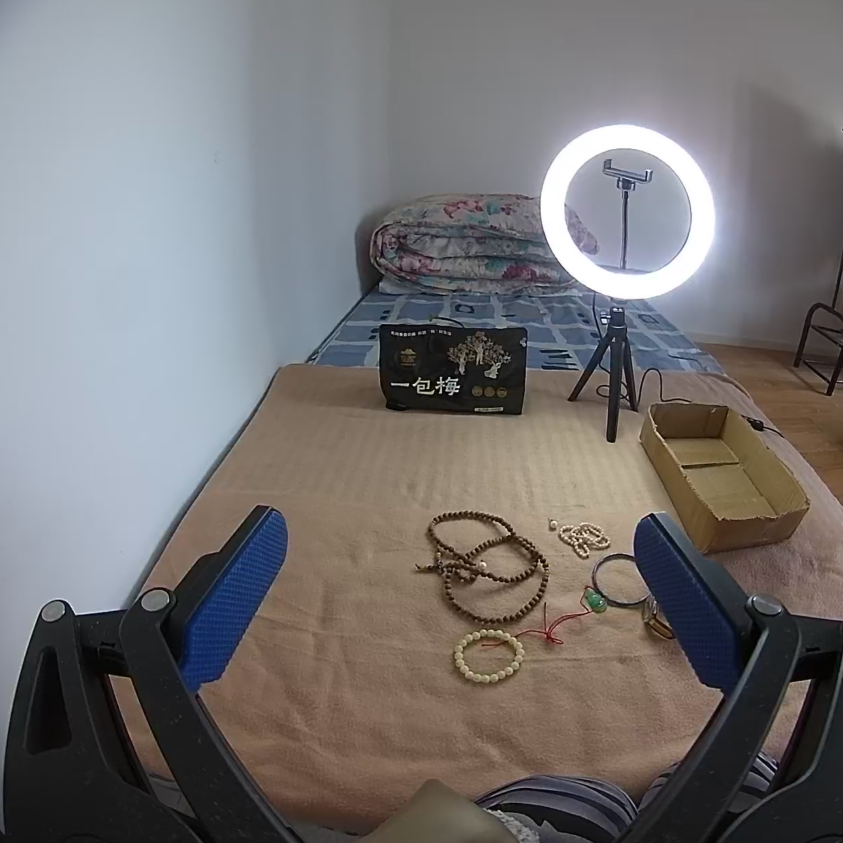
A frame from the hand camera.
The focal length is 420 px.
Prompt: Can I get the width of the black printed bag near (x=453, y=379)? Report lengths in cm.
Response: 14.6 centimeters

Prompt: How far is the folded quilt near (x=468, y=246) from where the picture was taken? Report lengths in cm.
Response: 129.8 centimeters

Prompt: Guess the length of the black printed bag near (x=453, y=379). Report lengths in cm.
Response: 23.7 centimeters

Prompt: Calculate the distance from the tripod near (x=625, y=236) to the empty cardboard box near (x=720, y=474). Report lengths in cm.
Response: 37.8 centimeters

